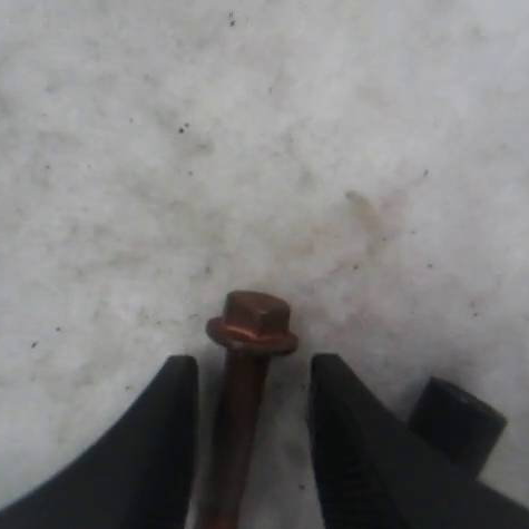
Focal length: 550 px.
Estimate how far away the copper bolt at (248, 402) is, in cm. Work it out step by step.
True size ≈ 4.6 cm
Edges: (243, 495), (254, 292)
Size in the image = √((254 - 243)² + (495 - 292)²) = 203 px
Depth = focal length · true size / size in the image = 550 · 4.6 / 203 = 12.5 cm
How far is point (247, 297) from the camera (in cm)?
12.0
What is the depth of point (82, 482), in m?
0.071
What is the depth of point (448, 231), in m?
0.128
